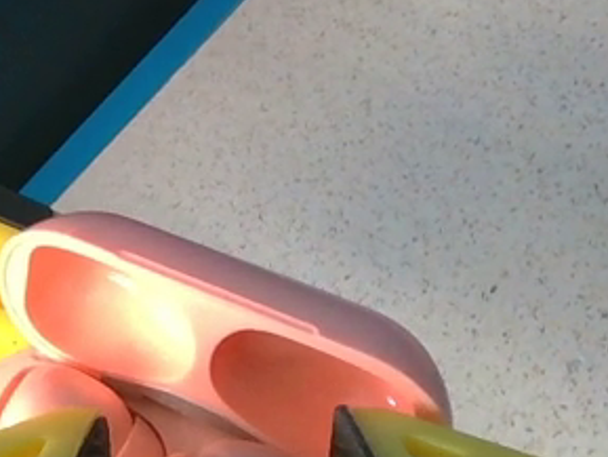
Prompt: If you were aiming the camera, would you swing it left or right to put the lid dead centre? Format: JSON
Response: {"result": "left"}

Prompt: To remove the lid from the shot by discarding one half, left or right, which half goes? Format: JSON
Response: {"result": "left"}

